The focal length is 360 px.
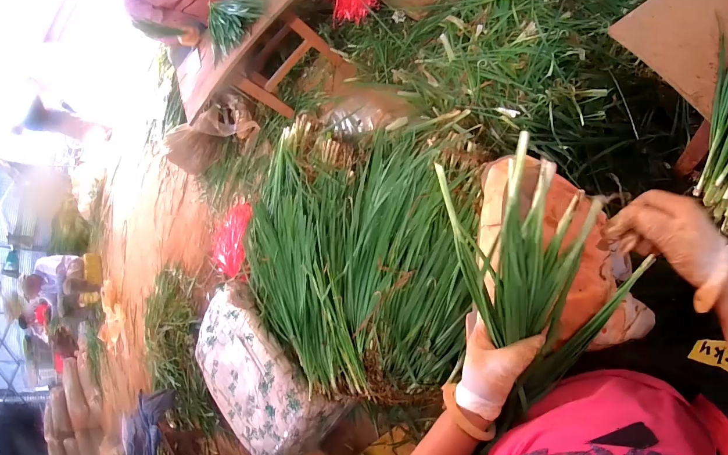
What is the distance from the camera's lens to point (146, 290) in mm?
1838

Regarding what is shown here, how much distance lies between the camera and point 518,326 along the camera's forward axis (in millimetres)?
318

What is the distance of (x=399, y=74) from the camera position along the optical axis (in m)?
0.92

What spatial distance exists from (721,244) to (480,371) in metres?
0.26

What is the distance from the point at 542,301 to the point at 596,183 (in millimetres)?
497

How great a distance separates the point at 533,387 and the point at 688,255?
223 mm

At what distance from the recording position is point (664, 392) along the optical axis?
247 mm

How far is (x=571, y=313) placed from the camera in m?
0.36

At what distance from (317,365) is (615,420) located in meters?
0.68

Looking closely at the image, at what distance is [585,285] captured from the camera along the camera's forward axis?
373 millimetres

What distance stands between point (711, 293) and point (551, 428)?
0.619 ft

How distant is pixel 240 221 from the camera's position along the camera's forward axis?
1292mm

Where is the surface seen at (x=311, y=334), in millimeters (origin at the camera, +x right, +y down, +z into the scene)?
(-128, 242, 796)

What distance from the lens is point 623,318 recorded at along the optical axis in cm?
35.9

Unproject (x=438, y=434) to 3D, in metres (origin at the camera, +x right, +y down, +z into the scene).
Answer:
(0.070, 0.216, 0.321)

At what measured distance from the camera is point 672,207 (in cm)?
21.5

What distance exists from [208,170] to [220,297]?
0.83 metres

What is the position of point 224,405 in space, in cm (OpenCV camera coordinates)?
(-44.0, 49.6, 90.6)
